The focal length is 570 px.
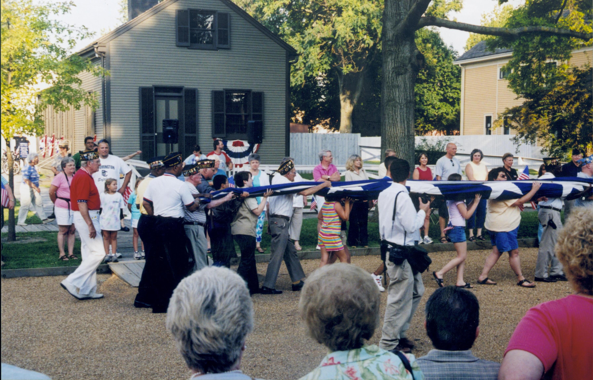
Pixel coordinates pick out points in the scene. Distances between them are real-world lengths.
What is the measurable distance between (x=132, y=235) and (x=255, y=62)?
41.1 feet

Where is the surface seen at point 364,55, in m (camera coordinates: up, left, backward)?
(7.58, -3.82, -32.22)

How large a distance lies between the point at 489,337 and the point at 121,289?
4.84 meters

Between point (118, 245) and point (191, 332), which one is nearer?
point (191, 332)

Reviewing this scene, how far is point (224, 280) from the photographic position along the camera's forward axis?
2041mm

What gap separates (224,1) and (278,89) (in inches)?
163

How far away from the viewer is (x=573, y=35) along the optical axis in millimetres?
12812

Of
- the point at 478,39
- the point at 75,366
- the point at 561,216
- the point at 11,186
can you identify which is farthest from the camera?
the point at 478,39

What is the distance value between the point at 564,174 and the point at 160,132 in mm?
16471

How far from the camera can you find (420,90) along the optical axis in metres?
43.3

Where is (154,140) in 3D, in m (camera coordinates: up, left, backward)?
(1.93, 5.51, -22.17)

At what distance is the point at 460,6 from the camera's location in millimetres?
19547

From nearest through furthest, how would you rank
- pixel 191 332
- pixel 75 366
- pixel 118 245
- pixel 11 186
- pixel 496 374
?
pixel 191 332 < pixel 496 374 < pixel 75 366 < pixel 11 186 < pixel 118 245

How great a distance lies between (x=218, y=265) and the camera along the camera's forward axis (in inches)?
304

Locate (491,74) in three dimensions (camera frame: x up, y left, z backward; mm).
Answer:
(6223, -10470, -30703)

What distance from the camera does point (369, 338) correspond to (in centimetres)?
230

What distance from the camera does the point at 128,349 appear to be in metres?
5.38

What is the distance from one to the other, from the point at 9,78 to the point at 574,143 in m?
12.9

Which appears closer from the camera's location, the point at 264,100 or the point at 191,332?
the point at 191,332

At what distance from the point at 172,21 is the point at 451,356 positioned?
21829 millimetres

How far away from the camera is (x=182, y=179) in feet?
33.8

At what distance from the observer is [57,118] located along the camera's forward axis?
80.3ft

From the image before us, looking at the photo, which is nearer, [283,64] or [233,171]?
[233,171]
